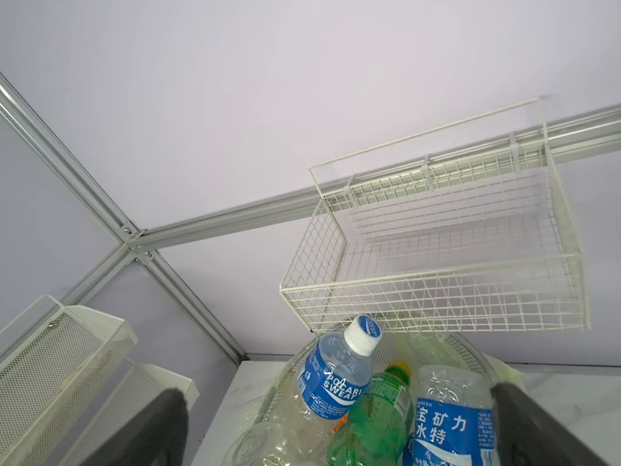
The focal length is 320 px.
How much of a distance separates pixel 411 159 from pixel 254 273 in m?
0.395

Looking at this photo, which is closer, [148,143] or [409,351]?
[409,351]

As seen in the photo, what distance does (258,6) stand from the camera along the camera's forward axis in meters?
0.337

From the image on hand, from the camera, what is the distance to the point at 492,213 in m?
0.385

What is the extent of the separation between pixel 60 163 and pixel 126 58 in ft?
0.951

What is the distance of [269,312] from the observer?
73.3 cm

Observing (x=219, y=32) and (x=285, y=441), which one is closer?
(x=285, y=441)

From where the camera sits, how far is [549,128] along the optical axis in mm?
303

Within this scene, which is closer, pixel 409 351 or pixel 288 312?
pixel 409 351

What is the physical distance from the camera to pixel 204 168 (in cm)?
52.2

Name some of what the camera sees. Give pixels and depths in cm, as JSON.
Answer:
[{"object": "green bottle", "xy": [370, 436], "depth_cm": 28.7}]

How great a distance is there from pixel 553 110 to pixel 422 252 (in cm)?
22.8

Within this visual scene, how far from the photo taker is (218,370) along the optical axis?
0.862 meters

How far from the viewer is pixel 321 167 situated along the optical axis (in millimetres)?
437

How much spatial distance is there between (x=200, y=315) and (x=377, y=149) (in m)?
0.627

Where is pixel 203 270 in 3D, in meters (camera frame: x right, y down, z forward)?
(-0.227, 0.073, 0.721)

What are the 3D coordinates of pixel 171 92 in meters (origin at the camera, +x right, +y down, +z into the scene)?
(-0.189, -0.182, 0.451)

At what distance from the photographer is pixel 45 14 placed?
448 mm
